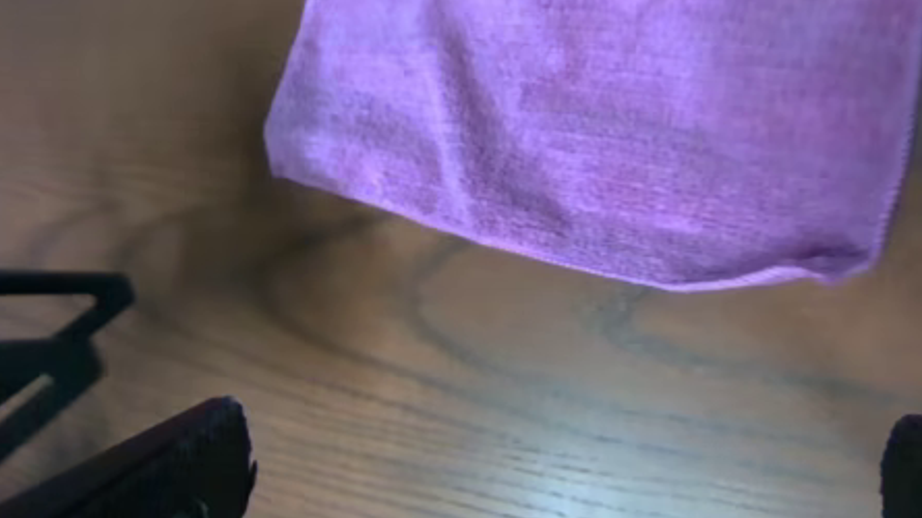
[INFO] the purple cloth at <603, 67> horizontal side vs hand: Right
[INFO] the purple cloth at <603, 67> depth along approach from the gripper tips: 0.202 m
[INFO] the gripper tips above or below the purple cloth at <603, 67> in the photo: Below
